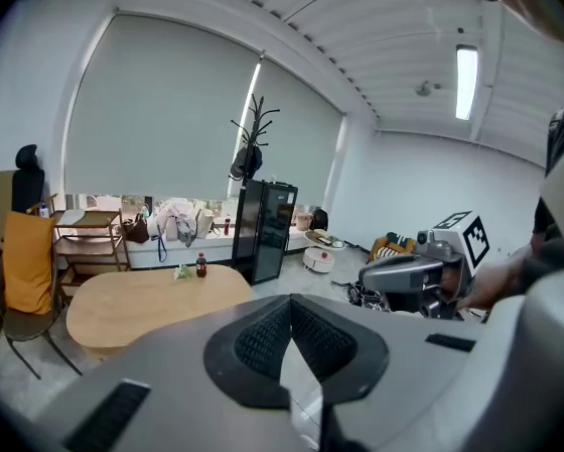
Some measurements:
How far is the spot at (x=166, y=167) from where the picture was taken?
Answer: 1.20 metres
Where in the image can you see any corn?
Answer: not in view
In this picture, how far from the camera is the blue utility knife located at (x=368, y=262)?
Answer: not found
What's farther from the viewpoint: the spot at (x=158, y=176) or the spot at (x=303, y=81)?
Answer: the spot at (x=303, y=81)
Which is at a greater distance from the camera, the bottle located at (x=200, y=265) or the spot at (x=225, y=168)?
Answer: the spot at (x=225, y=168)
